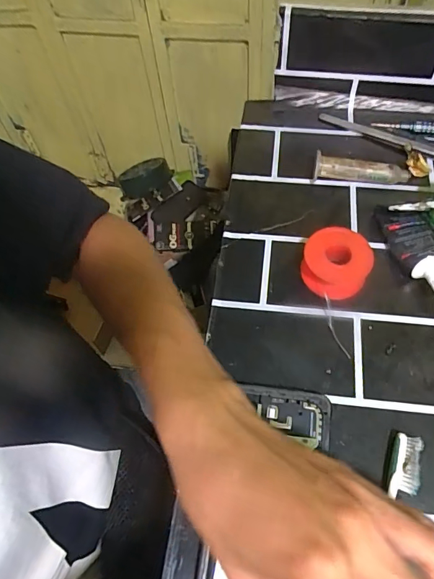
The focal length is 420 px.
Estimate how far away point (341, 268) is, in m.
0.331
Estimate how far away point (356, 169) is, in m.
0.392
